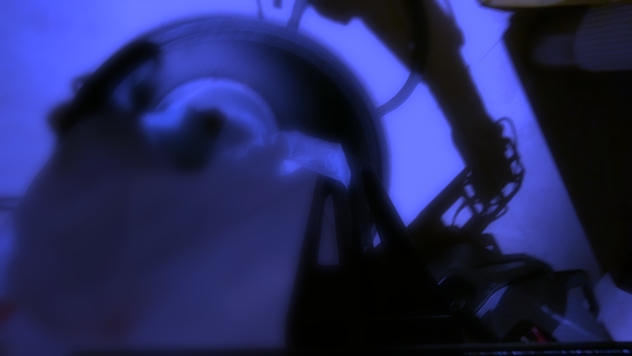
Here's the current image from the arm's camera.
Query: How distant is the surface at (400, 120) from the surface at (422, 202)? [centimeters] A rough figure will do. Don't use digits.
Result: Eighteen centimetres
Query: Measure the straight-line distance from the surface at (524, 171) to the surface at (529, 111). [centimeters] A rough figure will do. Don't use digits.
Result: Fourteen centimetres
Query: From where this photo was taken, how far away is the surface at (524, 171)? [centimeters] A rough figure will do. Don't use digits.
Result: Seventy-five centimetres
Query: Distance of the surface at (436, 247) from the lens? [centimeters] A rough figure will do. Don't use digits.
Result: Seventy centimetres
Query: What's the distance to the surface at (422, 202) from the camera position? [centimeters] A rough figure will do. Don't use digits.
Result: Sixty-six centimetres
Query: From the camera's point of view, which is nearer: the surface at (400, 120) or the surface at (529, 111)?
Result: The surface at (400, 120)
